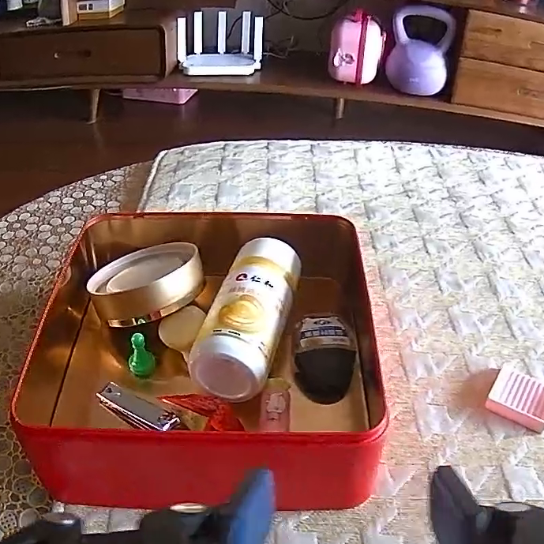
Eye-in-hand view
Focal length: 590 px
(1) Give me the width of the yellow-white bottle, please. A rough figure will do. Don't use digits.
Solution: forty-two millimetres
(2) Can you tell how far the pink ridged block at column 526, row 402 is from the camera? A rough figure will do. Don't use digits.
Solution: three hundred fifty-seven millimetres
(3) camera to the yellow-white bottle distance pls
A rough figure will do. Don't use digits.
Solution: three hundred one millimetres
